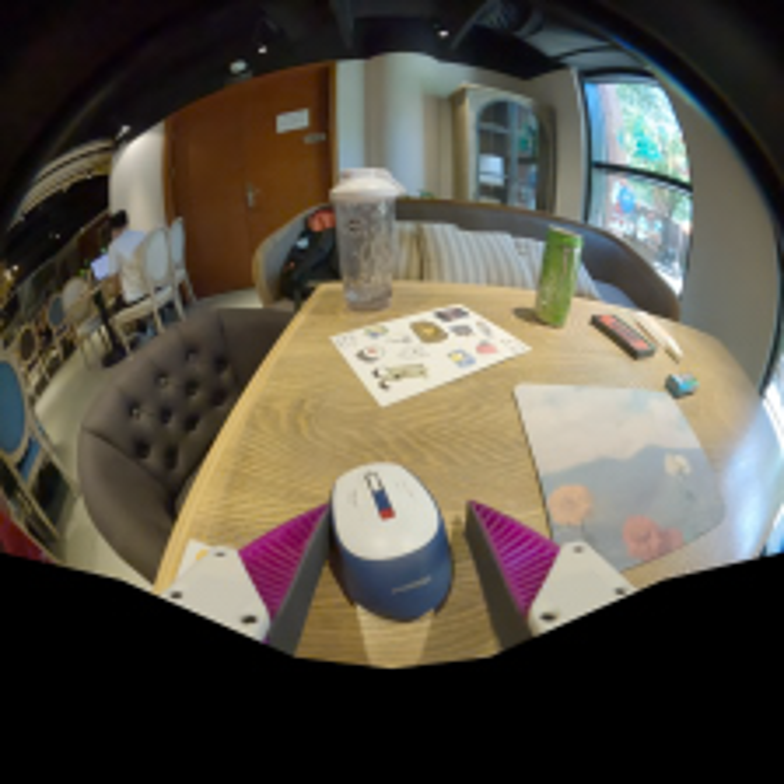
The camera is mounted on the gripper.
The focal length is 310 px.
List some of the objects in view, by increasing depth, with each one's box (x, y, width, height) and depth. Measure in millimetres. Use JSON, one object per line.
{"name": "clear plastic tumbler", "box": [329, 168, 77, 144], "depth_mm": 339}
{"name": "green can", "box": [536, 228, 45, 98], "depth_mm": 360}
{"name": "white sticker sheet", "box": [332, 304, 196, 102], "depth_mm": 364}
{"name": "black backpack", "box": [280, 210, 60, 102], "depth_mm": 1103}
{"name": "striped cushion", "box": [420, 224, 108, 63], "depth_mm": 1117}
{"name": "striped cushion", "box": [392, 220, 32, 60], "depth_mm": 1247}

